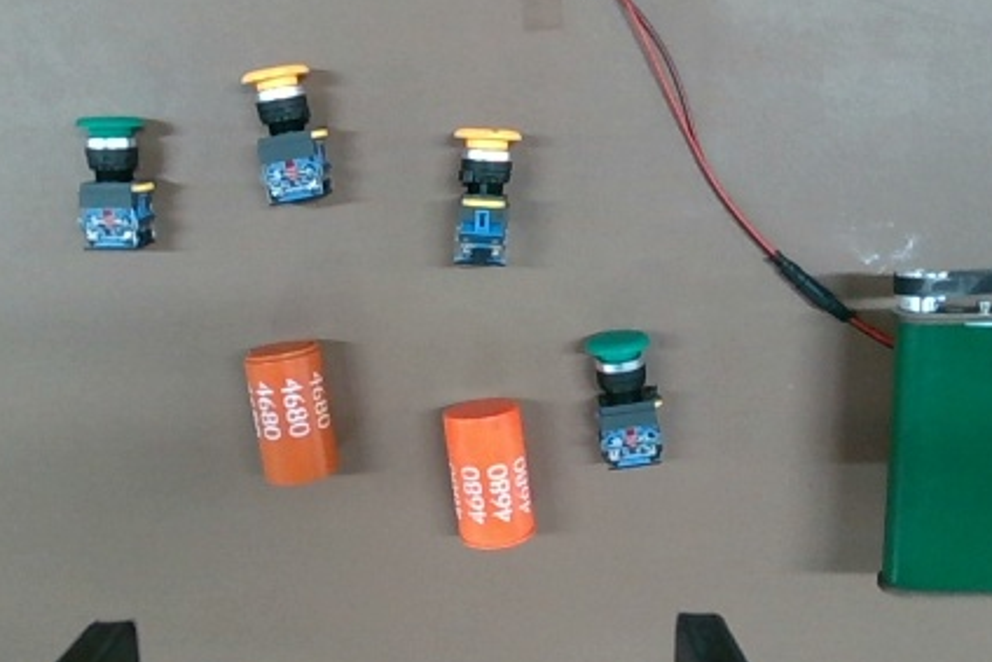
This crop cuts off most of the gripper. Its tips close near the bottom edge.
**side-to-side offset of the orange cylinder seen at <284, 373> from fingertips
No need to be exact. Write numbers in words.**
Ten centimetres left

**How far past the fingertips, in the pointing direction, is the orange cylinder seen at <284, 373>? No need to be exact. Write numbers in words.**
Thirty-six centimetres

